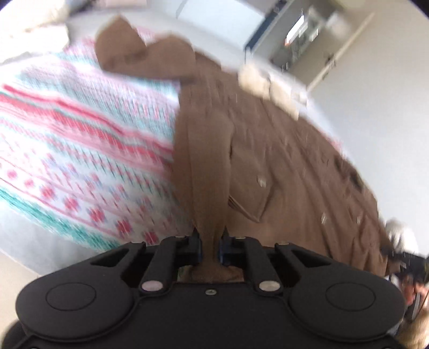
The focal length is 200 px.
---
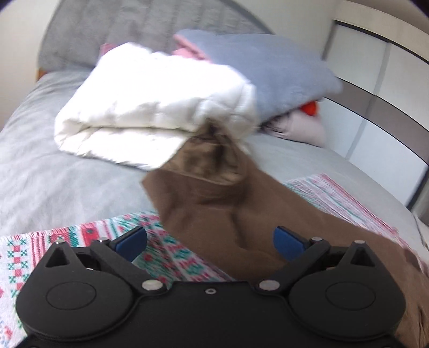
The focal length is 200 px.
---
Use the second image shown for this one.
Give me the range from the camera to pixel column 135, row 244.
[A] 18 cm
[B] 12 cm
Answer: [B]
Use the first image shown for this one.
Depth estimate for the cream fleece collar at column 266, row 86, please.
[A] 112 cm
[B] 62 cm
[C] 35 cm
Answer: [B]
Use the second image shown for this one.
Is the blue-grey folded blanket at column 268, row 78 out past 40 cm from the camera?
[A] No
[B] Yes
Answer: [B]
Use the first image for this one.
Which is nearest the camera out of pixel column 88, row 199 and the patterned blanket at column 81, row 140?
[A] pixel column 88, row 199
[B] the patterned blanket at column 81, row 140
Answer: [A]
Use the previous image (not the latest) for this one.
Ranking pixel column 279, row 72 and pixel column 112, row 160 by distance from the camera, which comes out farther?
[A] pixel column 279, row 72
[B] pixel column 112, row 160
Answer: [A]
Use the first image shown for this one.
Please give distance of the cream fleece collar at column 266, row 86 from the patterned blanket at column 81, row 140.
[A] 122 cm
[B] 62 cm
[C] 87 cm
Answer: [B]
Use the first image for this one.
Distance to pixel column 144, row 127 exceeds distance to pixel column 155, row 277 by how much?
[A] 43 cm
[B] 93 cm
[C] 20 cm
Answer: [C]
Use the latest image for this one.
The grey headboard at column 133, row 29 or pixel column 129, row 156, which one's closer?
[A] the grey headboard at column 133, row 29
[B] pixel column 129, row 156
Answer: [B]
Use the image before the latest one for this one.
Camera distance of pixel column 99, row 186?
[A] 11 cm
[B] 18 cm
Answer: [B]
